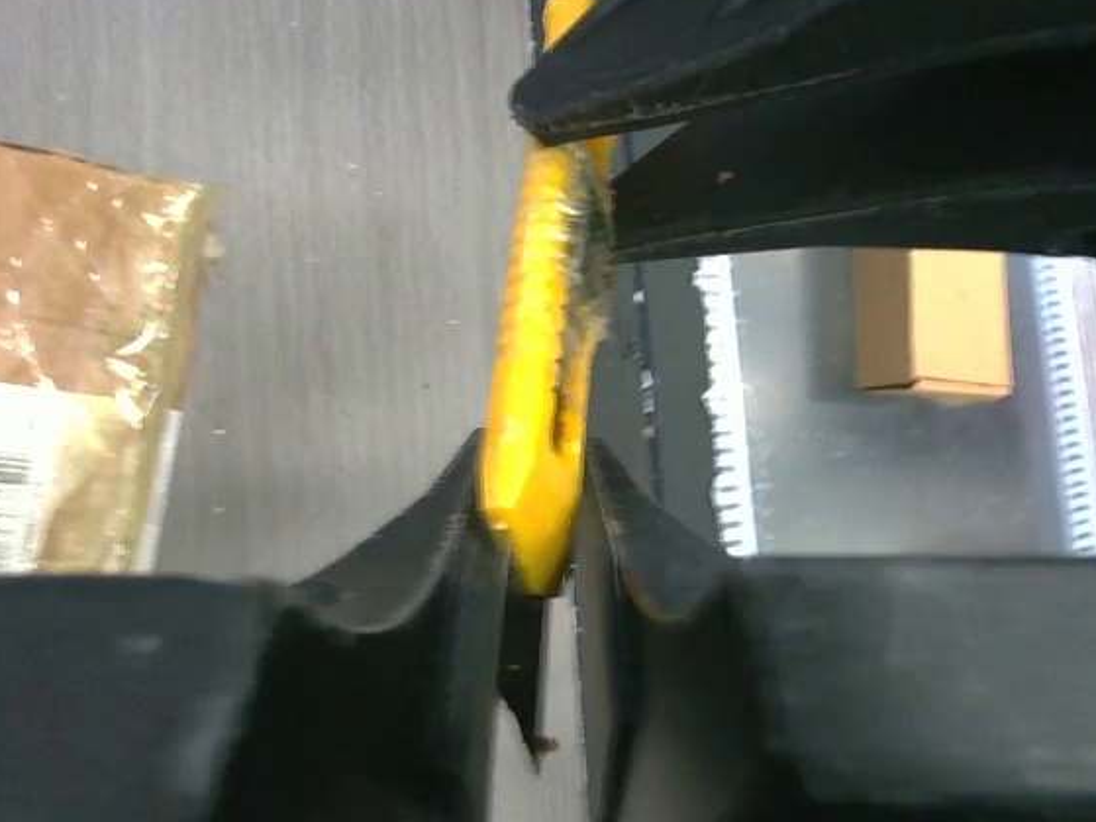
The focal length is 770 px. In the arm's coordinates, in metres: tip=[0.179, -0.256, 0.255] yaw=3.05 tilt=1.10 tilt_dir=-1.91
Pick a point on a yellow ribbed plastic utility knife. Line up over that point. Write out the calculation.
Yellow ribbed plastic utility knife: pixel (557, 307)
Where the gripper would land: (320, 472)
Gap right in the picture ≈ -0.015 m, after correcting for the viewing angle (in raw pixels, the point is right of the landing spot)
Gap up in the picture ≈ 0.019 m
Picture right, in the arm's axes = (cos(yaw), sin(yaw)) = (cos(3.05), sin(3.05)) = (-0.996, 0.091)
Picture up, in the arm's axes = (-sin(yaw), cos(yaw)) = (-0.091, -0.996)
Move = gap right × picture right + gap up × picture up = -0.015 × (-0.996, 0.091) + 0.019 × (-0.091, -0.996) = (0.013, -0.020) m
New position = tip + move = (0.179, -0.256) + (0.013, -0.020) = (0.192, -0.276) m
Length of the move = √(0.013² + (-0.020)²) = 0.024 m
Lined up to begin with (within 0.02 m)? 0.024 ≥ 0.02, so no
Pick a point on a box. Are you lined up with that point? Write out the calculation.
Box: pixel (932, 307)
Where the gripper would land: (320, 472)
Gap right in the picture ≈ 0.375 m
Gap up in the picture ≈ 0.107 m
Picture right, in the arm's axes = (cos(yaw), sin(yaw)) = (cos(3.05), sin(3.05)) = (-0.996, 0.091)
Picture up, in the arm's axes = (-sin(yaw), cos(yaw)) = (-0.091, -0.996)
Move = gap right × picture right + gap up × picture up = 0.375 × (-0.996, 0.091) + 0.107 × (-0.091, -0.996) = (-0.383, -0.072) m
New position = tip + move = (0.179, -0.256) + (-0.383, -0.072) = (-0.204, -0.328) m
Length of the move = √((-0.383)² + (-0.072)²) = 0.390 m
Lined up (within 0.02 m)? 0.390 ≥ 0.02, so no
